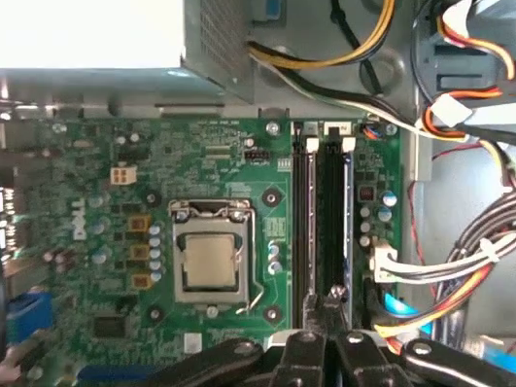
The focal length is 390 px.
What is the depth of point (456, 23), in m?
0.18
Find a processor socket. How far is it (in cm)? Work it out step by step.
Pixel: (212, 257)
Endpoints: (212, 199), (212, 303)
Apparent size = 303 - 199 = 104 px
Physical size: about 6.6 cm
Depth = focal length * physical size / apparent size = 390 * 6.6 / 104 = 24.8 cm
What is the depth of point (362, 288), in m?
0.24
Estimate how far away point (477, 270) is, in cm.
19.3
